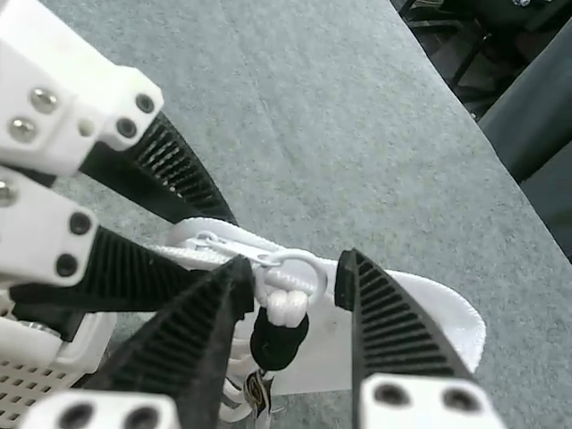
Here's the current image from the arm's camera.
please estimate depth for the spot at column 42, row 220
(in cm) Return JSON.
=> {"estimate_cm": 9.2}
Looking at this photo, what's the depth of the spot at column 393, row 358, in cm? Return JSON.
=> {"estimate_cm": 8.7}
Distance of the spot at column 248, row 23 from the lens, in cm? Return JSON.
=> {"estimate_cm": 51.8}
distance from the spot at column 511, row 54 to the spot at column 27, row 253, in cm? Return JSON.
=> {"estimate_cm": 197.3}
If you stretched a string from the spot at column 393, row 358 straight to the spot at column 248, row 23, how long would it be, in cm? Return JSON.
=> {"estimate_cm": 51.2}
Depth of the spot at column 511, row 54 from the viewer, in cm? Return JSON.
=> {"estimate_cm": 166.5}
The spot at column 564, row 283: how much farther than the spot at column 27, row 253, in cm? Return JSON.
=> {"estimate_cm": 36.9}
